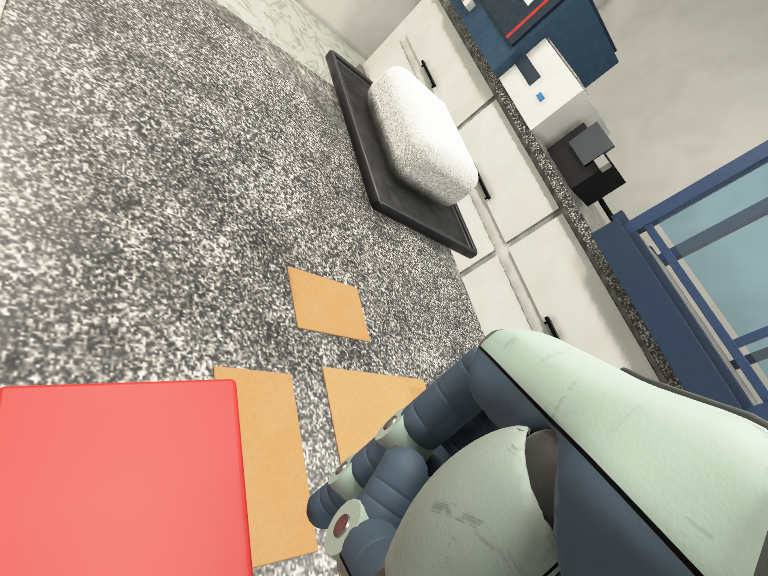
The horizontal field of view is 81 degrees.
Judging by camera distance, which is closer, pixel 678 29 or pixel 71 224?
pixel 71 224

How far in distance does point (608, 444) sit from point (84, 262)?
483 millimetres

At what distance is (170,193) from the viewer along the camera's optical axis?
0.549m

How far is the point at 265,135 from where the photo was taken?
2.545 feet

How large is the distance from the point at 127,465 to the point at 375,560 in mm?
71

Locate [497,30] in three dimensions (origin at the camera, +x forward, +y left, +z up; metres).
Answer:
(2.565, -0.651, 1.477)

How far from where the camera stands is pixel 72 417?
0.116 meters

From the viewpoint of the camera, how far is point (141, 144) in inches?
21.86

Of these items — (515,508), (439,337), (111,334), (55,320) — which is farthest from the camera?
(439,337)

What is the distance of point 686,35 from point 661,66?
27.4cm

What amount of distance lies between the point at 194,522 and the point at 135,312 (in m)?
0.375

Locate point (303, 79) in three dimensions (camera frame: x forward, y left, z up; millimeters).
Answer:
(1015, 183, 473)

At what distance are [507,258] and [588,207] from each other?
580mm

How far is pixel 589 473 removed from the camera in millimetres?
63

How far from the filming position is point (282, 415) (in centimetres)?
49.7

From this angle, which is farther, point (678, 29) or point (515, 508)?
point (678, 29)

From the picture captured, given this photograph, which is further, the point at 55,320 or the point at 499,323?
the point at 499,323

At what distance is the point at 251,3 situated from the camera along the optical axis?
9.339 ft

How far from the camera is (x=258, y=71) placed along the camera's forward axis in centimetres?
87.7

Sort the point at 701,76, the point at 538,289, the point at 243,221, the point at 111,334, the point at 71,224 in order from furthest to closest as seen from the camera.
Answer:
the point at 701,76 → the point at 538,289 → the point at 243,221 → the point at 71,224 → the point at 111,334

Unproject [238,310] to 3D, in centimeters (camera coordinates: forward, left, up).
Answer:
(53.2, 17.3, -2.7)

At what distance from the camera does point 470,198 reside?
8.610 ft

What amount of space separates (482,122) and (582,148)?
64.6 centimetres
